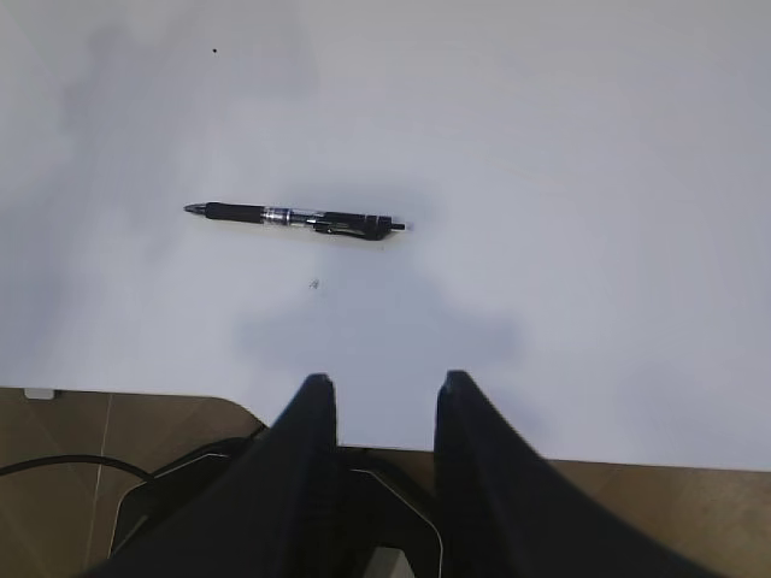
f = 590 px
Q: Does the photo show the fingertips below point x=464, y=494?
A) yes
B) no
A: B
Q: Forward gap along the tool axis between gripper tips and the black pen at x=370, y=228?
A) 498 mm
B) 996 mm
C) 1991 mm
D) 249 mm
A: D
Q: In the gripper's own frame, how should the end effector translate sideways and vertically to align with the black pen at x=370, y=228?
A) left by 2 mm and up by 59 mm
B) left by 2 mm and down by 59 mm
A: B
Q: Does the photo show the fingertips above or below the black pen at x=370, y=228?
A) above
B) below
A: B
